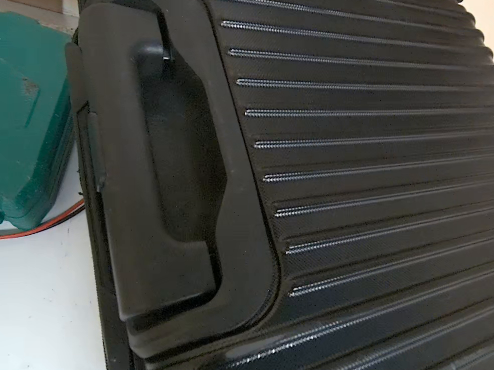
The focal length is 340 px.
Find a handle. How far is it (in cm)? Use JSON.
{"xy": [168, 272], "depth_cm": 15.0}
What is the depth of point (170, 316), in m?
0.149
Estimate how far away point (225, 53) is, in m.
0.195
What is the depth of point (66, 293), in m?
0.312
